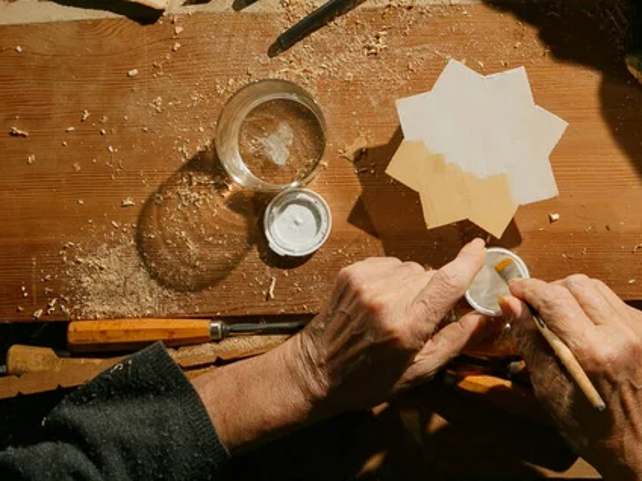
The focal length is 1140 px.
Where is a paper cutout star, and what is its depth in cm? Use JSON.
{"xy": [476, 147], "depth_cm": 101.8}
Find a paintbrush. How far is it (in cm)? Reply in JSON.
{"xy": [560, 351], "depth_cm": 88.4}
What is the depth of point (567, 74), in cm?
104.6
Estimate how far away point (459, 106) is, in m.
1.019
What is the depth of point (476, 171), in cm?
101.6
